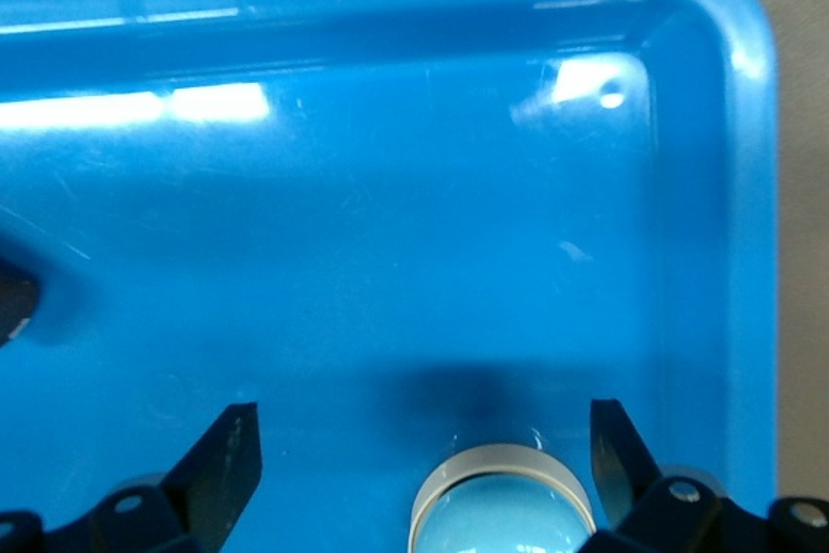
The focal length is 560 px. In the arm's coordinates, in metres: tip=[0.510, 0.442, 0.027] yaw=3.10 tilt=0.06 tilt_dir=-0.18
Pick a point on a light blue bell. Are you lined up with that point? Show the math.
Light blue bell: at (502, 508)
Where the gripper would land: (434, 372)
Offset right in the picture ≈ 0.022 m
Offset up in the picture ≈ -0.032 m
Picture right, in the arm's axes = (cos(yaw), sin(yaw)) = (cos(3.10), sin(3.10)) = (-0.999, 0.042)
Picture up, in the arm's axes = (-sin(yaw), cos(yaw)) = (-0.042, -0.999)
Move = offset right × picture right + offset up × picture up = 0.022 × (-0.999, 0.042) + (-0.032) × (-0.042, -0.999) = (-0.021, 0.033) m
New position = tip + move = (0.510, 0.442) + (-0.021, 0.033) = (0.489, 0.475) m
Distance to move = √((-0.021)² + 0.033²) = 0.039 m
Lined up (within 0.02 m)? 0.039 ≥ 0.02, so no
